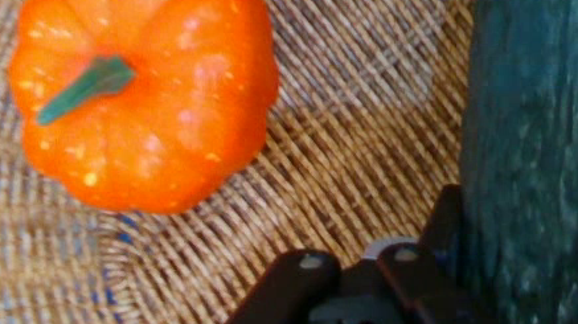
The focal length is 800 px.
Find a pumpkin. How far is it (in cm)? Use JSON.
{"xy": [144, 74], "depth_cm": 22.1}
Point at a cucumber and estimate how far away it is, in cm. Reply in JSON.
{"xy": [557, 72], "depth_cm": 14.9}
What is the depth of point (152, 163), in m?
0.220
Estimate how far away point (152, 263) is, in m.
0.269
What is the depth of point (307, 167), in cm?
26.1
